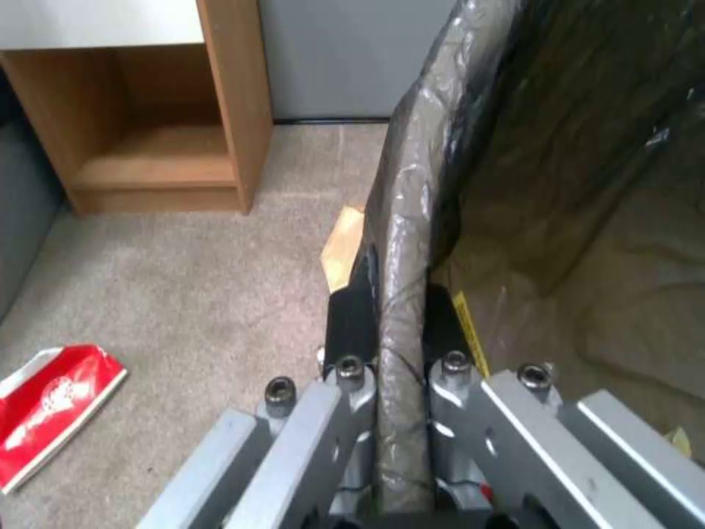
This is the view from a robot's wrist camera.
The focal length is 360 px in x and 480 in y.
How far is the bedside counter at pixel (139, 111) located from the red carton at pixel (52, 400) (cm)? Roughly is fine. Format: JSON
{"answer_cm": 65}
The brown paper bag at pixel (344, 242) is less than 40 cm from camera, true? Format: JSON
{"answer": false}
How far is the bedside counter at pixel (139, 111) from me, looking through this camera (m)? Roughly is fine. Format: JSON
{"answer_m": 0.97}
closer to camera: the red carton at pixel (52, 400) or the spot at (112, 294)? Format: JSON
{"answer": "red carton at pixel (52, 400)"}
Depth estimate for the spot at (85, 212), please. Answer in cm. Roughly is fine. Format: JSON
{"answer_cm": 83}
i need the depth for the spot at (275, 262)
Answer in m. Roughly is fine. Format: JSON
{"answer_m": 0.72}
